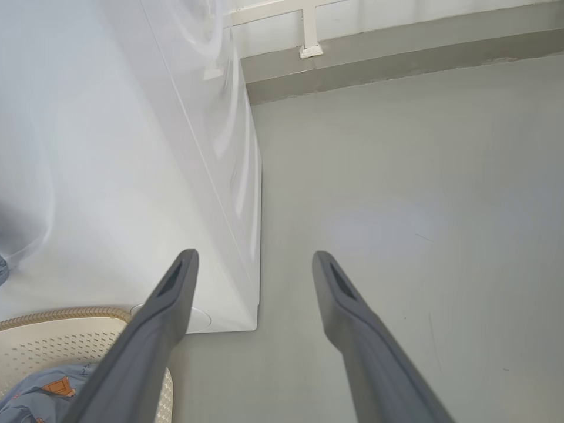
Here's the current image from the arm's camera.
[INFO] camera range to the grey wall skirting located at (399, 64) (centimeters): 71.3
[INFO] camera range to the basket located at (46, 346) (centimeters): 33.2
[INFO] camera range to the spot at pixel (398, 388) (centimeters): 6.0
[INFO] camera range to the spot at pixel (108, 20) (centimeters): 11.5
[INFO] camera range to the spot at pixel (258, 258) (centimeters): 42.1
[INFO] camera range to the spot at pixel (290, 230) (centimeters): 48.3
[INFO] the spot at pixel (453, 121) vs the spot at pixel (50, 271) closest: spot at pixel (50, 271)
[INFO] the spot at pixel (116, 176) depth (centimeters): 17.4
